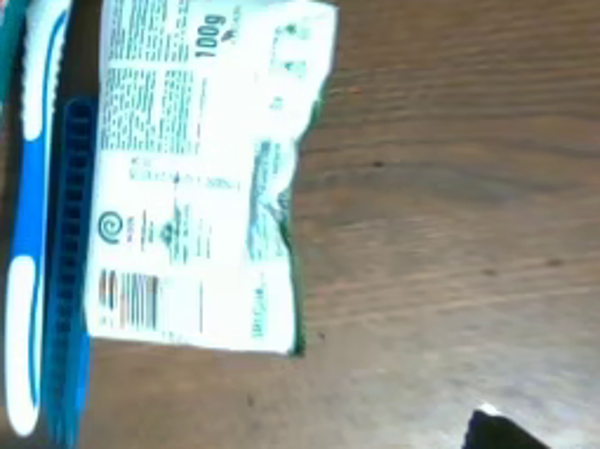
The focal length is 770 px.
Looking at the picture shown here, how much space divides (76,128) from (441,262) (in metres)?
0.108

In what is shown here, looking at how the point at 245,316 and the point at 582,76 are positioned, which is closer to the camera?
the point at 245,316

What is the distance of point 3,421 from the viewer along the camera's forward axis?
0.206 m

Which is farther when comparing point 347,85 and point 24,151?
point 347,85

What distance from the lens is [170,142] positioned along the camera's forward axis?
17.5 cm

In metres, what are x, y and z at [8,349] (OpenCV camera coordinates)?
(-0.077, 0.034, 0.193)

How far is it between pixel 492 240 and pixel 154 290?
10.1 centimetres

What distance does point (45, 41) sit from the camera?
0.608 ft

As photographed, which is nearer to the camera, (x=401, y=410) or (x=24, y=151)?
(x=24, y=151)

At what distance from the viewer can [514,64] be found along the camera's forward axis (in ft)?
0.736

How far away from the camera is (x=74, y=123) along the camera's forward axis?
19.2 centimetres

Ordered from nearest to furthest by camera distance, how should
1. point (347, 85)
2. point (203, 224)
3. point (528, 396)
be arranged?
point (203, 224) → point (347, 85) → point (528, 396)

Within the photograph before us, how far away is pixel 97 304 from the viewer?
0.589ft

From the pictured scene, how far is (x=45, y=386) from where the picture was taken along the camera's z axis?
20.1cm

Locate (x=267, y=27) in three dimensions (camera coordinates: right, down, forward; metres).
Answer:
(-0.008, -0.046, 0.178)

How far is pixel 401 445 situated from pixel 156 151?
11.5 centimetres

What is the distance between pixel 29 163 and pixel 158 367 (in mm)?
68

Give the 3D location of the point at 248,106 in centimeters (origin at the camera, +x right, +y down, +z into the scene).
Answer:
(-1.2, -2.7, 17.8)

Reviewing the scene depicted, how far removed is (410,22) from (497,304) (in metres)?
0.082

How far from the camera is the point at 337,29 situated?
21.3 cm

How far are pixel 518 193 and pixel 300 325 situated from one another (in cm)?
8.0

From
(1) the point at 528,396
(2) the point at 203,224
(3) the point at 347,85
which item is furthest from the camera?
(1) the point at 528,396

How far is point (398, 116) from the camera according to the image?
219 mm
